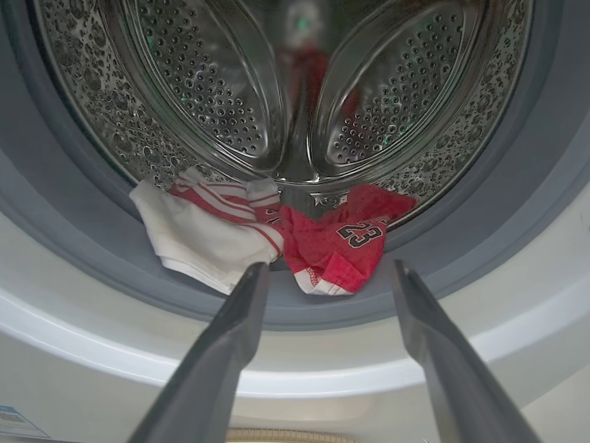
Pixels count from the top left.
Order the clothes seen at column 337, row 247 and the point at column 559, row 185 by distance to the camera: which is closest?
point at column 559, row 185
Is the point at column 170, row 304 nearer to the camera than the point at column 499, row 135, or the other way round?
point at column 499, row 135
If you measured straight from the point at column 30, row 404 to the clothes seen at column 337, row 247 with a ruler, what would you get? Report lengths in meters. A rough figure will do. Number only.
0.31
